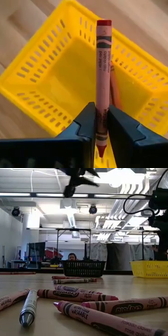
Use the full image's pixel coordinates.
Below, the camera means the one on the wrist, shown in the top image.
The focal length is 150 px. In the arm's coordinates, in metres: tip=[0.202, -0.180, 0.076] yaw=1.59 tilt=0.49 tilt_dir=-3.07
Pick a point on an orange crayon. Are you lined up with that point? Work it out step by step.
Orange crayon: at (115, 94)
Where the gripper would land: (100, 107)
Error right in the picture: about 0.017 m
Error up in the picture: about 0.017 m
Picture right, in the arm's axes = (cos(yaw), sin(yaw)) = (cos(1.59), sin(1.59)) = (-0.019, 1.000)
Picture up, in the arm's axes = (-sin(yaw), cos(yaw)) = (-1.000, -0.019)
Move = error right * picture right + error up * picture up = 0.017 * (-0.019, 1.000) + 0.017 * (-1.000, -0.019) = (-0.017, 0.017) m
Goal = tip + move = (0.202, -0.180) + (-0.017, 0.017) = (0.185, -0.163) m
Distance to move = sqrt((-0.017)^2 + 0.017^2) = 0.024 m
Lined up (within 0.02 m)? 0.024 >= 0.02, so no
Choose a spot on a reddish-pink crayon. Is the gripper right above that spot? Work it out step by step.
Reddish-pink crayon: at (102, 70)
Where the gripper would land: (100, 107)
Error right in the picture: about -0.003 m
Error up in the picture: about 0.024 m
Picture right, in the arm's axes = (cos(yaw), sin(yaw)) = (cos(1.59), sin(1.59)) = (-0.019, 1.000)
Picture up, in the arm's axes = (-sin(yaw), cos(yaw)) = (-1.000, -0.019)
Move = error right * picture right + error up * picture up = -0.003 * (-0.019, 1.000) + 0.024 * (-1.000, -0.019) = (-0.024, -0.003) m
Goal = tip + move = (0.202, -0.180) + (-0.024, -0.003) = (0.178, -0.183) m
Distance to move = sqrt((-0.024)^2 + (-0.003)^2) = 0.024 m
Lined up (within 0.02 m)? 0.024 >= 0.02, so no
